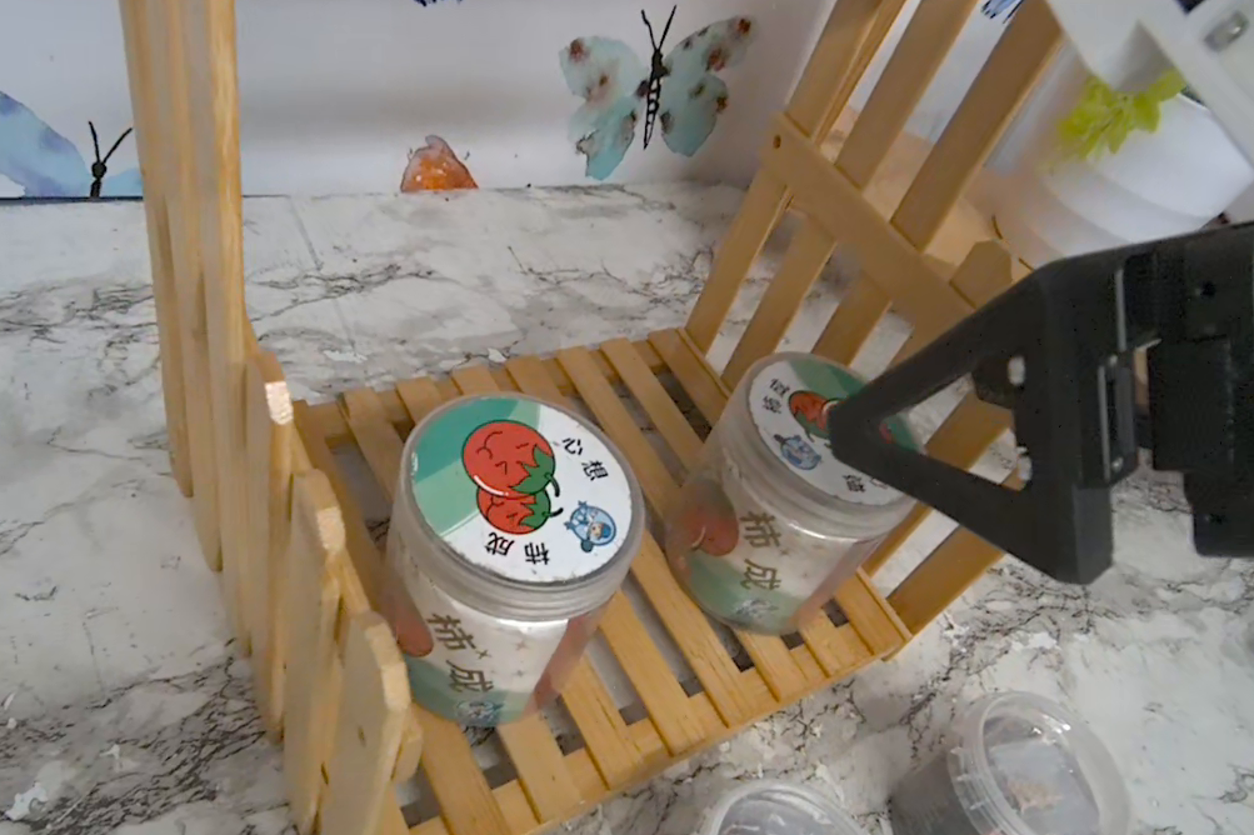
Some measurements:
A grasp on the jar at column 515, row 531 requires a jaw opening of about 7.6 cm.
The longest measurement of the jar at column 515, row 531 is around 11.3 cm.
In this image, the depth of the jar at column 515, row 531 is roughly 26.4 cm.
